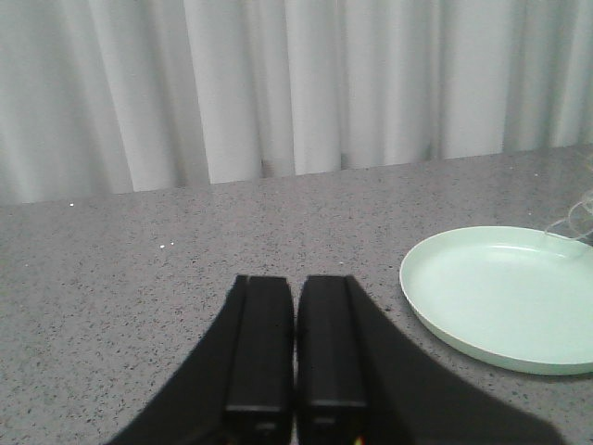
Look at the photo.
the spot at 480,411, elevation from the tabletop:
189 millimetres.
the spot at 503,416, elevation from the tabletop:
189 millimetres.
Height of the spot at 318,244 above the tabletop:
0 millimetres.
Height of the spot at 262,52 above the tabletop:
178 millimetres.
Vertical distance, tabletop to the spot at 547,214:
0 millimetres.
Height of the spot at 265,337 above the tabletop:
185 millimetres.
